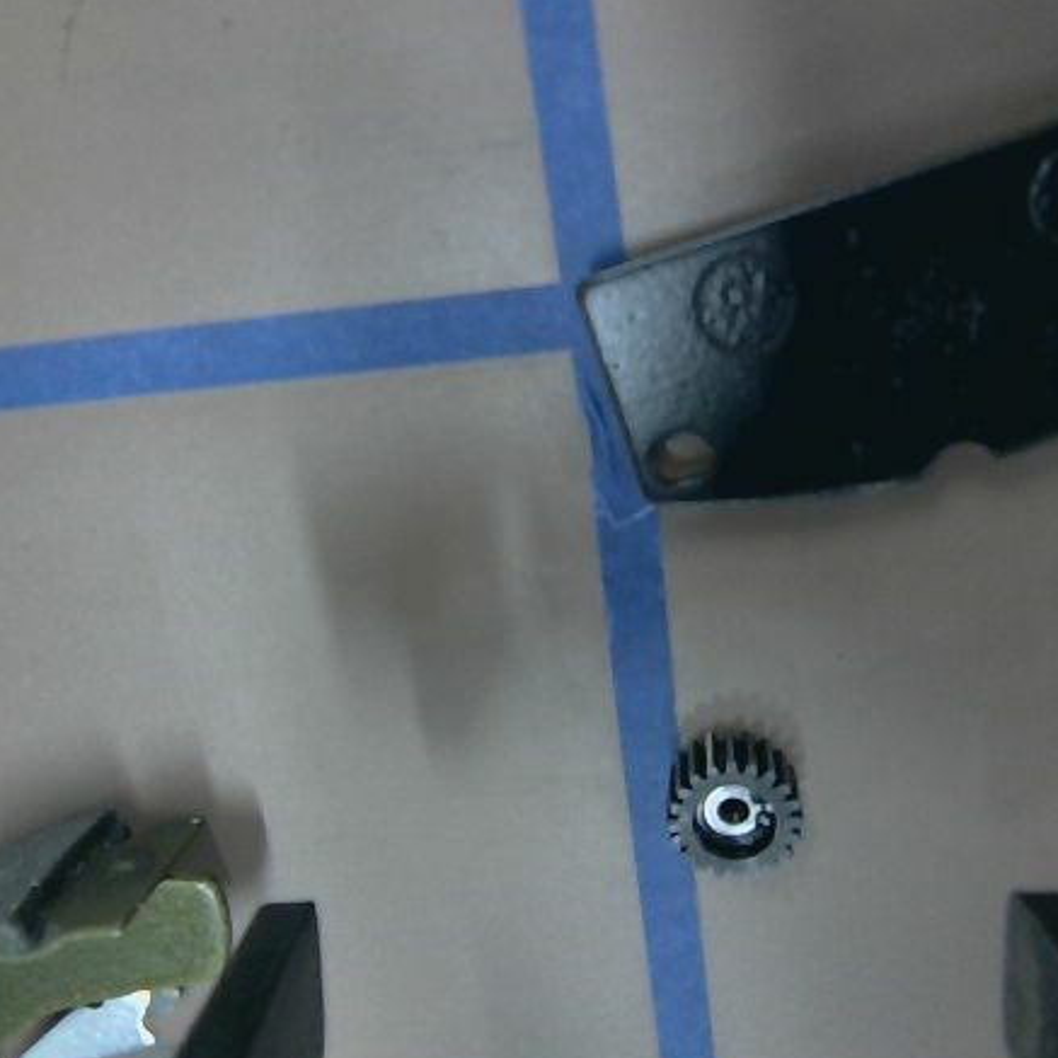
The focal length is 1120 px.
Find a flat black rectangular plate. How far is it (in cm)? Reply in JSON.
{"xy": [947, 296], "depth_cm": 14.8}
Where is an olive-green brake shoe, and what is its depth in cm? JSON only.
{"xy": [3, 998], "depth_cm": 17.8}
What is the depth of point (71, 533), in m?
0.181
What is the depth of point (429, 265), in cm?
16.2
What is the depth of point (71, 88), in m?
0.159
